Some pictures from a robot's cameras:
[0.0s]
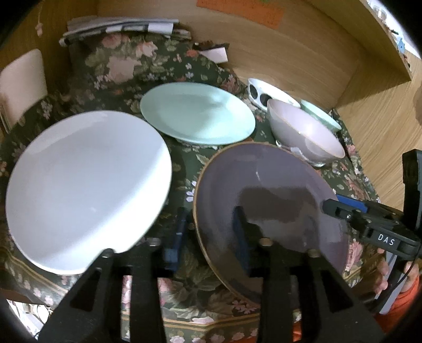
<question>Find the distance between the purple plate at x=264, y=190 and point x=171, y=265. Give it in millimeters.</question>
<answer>138</answer>
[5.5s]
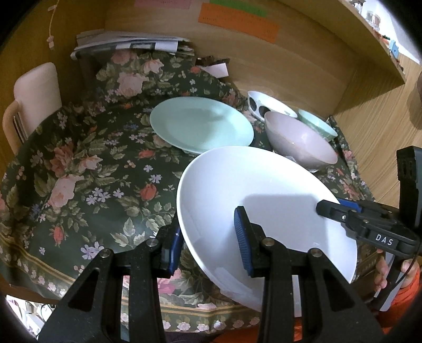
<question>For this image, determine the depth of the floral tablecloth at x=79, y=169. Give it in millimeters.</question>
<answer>160</answer>
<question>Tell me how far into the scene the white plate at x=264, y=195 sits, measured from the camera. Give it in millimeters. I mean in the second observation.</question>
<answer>162</answer>
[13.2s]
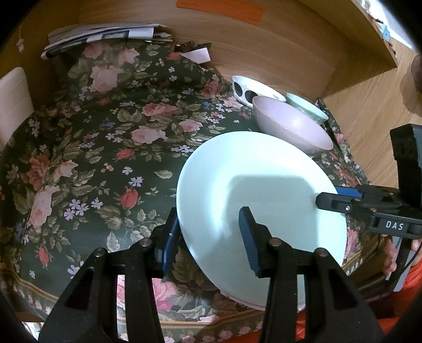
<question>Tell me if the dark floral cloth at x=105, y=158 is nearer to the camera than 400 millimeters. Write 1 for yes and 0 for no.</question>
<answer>1</answer>
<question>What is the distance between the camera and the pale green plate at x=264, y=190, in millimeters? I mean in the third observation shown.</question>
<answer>160</answer>
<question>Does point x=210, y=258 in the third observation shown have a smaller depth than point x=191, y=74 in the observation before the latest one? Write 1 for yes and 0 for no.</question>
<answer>1</answer>
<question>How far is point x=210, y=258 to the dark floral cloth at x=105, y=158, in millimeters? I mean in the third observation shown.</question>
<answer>160</answer>
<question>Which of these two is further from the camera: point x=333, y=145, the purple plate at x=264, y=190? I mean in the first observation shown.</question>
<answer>point x=333, y=145</answer>
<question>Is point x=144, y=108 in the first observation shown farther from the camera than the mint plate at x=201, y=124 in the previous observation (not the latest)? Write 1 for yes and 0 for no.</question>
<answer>0</answer>
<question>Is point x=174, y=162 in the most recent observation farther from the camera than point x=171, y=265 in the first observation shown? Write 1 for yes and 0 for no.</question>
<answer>1</answer>
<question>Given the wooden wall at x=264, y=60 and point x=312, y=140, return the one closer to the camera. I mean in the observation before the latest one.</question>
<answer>point x=312, y=140</answer>
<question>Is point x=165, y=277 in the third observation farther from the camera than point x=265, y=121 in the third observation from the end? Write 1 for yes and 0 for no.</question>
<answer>0</answer>
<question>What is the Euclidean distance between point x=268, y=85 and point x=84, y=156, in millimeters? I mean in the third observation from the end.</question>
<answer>449</answer>
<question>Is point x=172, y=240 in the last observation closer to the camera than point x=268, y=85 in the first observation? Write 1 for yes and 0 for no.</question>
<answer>1</answer>
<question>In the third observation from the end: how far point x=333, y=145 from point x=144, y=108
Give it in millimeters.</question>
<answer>327</answer>
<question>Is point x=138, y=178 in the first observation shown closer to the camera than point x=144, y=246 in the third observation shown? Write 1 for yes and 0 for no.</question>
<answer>0</answer>
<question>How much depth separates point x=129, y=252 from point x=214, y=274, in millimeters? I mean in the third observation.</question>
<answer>21</answer>
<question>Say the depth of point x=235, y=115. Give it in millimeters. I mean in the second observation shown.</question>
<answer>323</answer>
